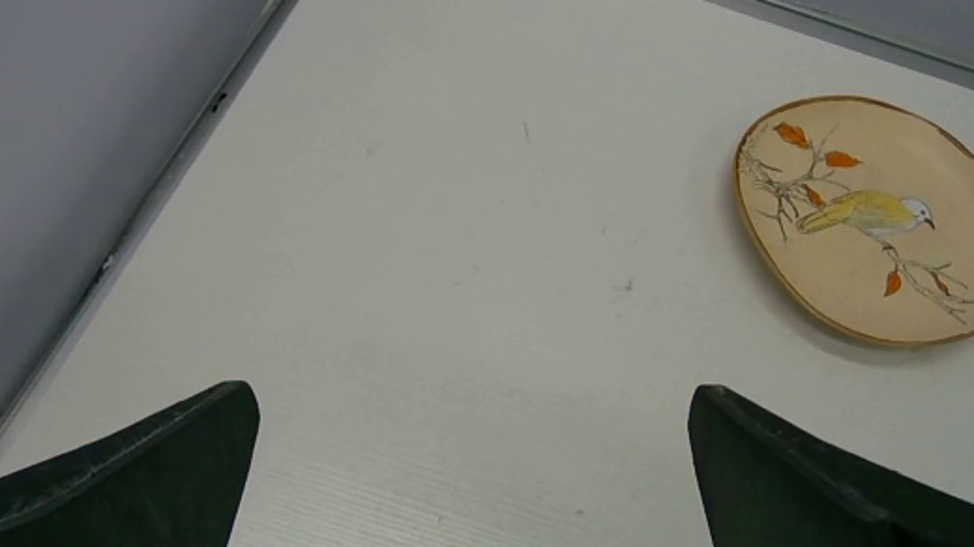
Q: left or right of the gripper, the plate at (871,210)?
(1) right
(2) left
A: (1) right
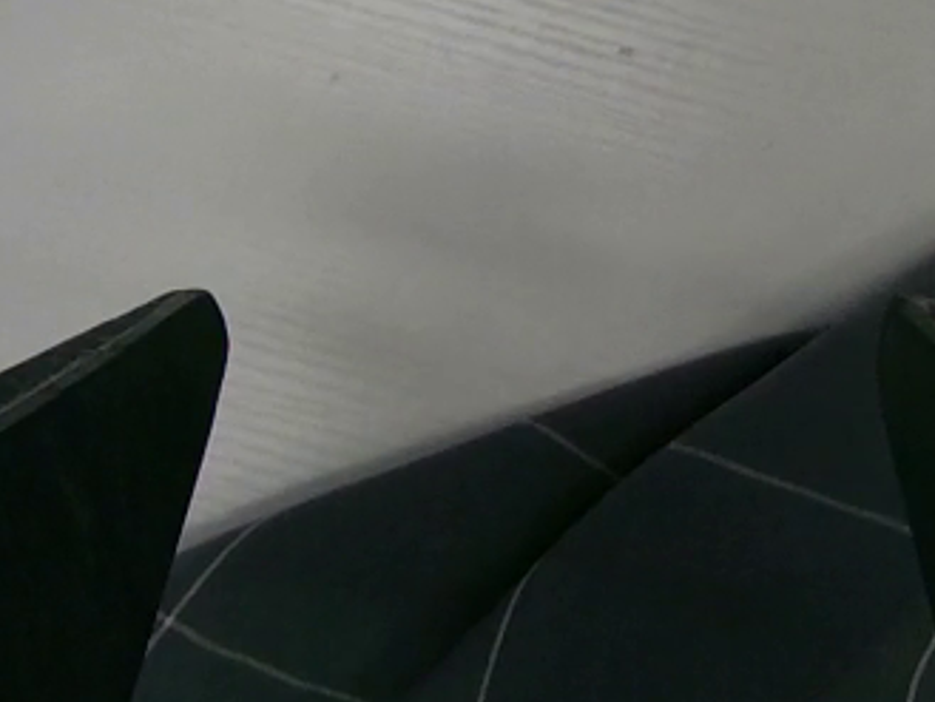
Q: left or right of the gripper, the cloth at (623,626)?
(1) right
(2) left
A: (1) right
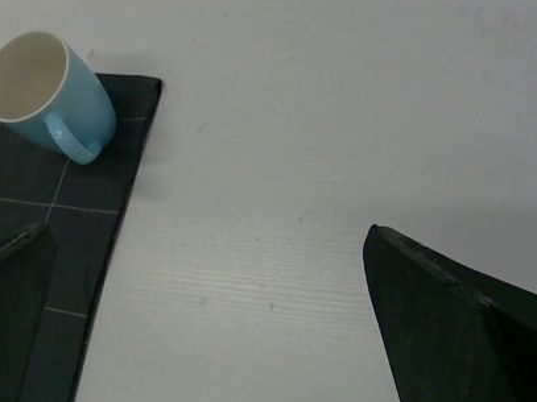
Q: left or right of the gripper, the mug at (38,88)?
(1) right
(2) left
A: (2) left
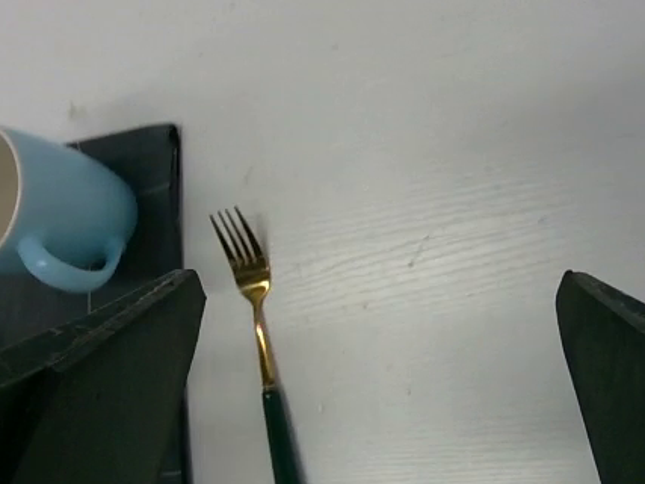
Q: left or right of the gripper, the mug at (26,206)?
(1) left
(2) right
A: (1) left
